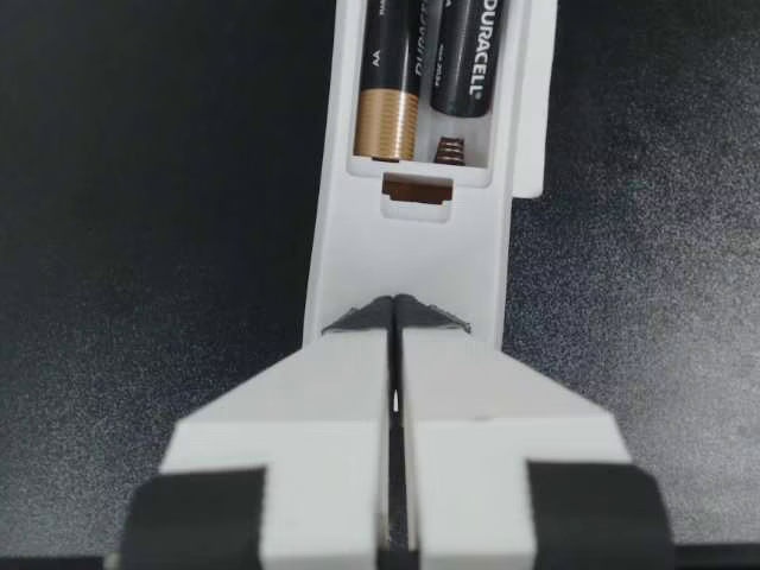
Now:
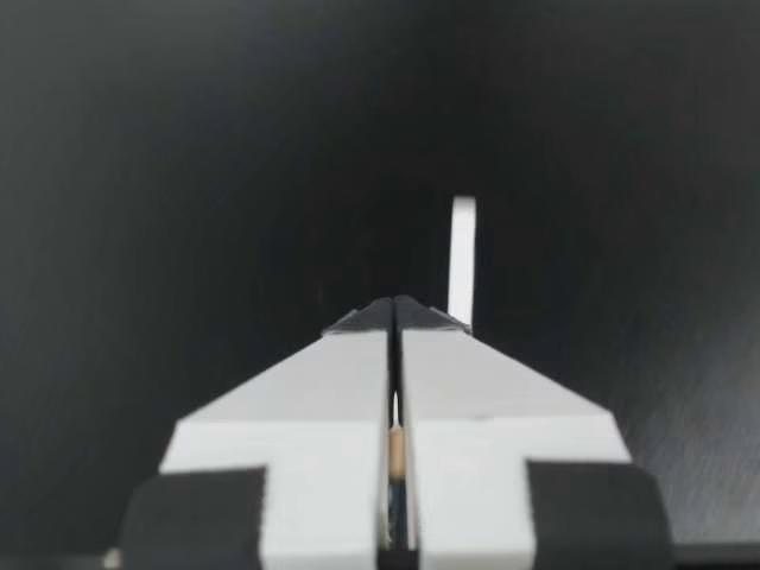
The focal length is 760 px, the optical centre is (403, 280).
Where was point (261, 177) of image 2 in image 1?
out of view
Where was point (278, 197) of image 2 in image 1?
out of view
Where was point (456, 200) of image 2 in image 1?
out of view
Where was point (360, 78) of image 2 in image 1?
out of view
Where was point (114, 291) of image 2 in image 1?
out of view
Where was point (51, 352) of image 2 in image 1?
out of view
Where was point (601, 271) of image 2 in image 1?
out of view
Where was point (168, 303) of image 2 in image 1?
out of view
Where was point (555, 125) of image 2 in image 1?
out of view
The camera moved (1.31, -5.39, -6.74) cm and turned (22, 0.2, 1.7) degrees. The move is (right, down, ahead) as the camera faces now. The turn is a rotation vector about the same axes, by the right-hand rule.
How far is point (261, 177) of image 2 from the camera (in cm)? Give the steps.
Same point in image 1: out of view, so can't triangulate
Estimated depth ≈ 29.6 cm
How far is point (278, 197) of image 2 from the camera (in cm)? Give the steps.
Same point in image 1: out of view, so can't triangulate
Estimated depth ≈ 29.4 cm
